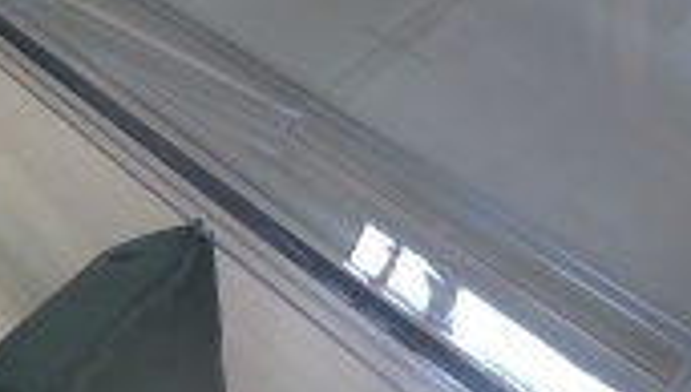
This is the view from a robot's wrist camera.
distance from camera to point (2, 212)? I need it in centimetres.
22.9 centimetres
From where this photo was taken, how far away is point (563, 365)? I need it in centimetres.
16.3 centimetres
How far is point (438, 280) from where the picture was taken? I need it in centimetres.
18.3 centimetres
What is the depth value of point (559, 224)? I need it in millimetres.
183 millimetres
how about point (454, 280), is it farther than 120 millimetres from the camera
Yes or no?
Yes
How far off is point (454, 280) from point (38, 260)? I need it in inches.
3.9 inches
